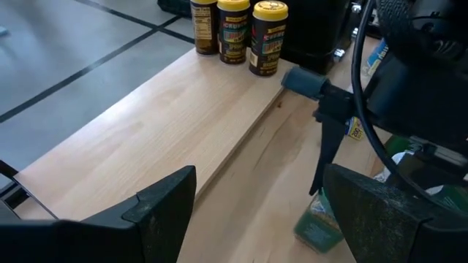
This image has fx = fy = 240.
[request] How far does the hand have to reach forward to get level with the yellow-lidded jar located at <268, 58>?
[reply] 30.4 centimeters
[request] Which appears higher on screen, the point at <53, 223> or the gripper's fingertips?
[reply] The gripper's fingertips
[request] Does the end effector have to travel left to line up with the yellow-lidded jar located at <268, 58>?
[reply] No
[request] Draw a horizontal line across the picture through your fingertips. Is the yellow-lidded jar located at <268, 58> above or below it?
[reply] Above
